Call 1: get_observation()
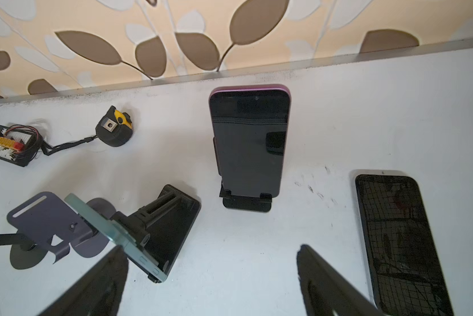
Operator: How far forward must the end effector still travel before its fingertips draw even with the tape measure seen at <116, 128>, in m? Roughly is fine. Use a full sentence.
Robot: Along where the gripper points, the separation between its tips and the tape measure seen at <116, 128> is 0.27 m.
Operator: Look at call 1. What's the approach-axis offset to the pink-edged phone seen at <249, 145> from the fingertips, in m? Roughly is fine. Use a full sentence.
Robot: The forward offset of the pink-edged phone seen at <249, 145> from the gripper's fingertips along the tool axis is 0.12 m.
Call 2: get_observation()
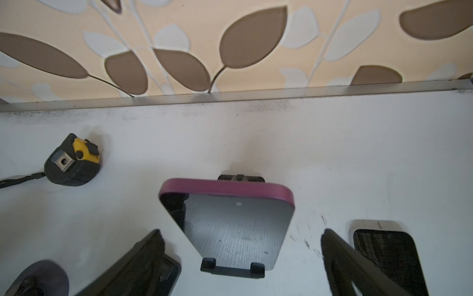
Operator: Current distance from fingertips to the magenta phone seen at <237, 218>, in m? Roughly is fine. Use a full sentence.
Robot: The magenta phone seen at <237, 218> lies roughly 0.01 m from the fingertips.
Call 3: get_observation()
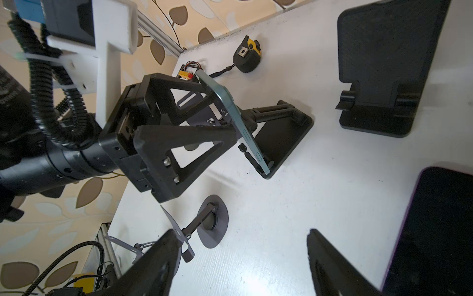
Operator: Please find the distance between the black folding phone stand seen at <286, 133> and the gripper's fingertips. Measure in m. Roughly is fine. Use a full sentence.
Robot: The straight-line distance between the gripper tips and the black folding phone stand seen at <286, 133> is 0.20 m.
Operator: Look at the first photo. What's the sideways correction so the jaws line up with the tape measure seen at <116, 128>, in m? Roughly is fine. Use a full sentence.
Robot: Seen from the wrist camera, the tape measure seen at <116, 128> is offset from the fingertips by 0.17 m left.
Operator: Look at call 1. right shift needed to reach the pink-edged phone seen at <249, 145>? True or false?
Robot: True
